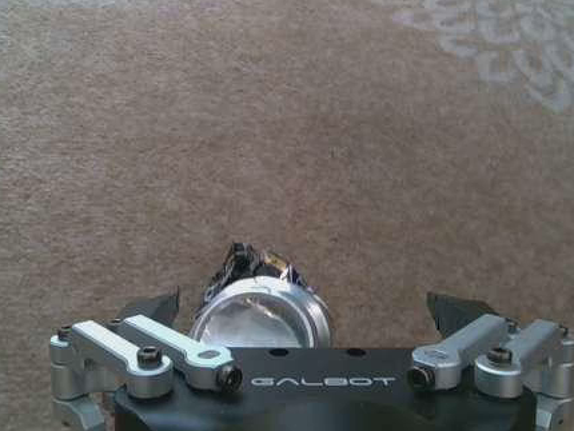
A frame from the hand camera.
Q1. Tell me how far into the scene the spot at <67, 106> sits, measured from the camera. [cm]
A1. 32.7 centimeters

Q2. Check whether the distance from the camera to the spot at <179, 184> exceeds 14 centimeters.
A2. Yes

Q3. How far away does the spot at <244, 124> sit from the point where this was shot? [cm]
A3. 34.9 centimeters

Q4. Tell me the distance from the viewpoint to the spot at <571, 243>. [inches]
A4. 13.2 inches

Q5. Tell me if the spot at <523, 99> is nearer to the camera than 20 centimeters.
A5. No

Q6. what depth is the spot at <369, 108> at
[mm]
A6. 386 millimeters

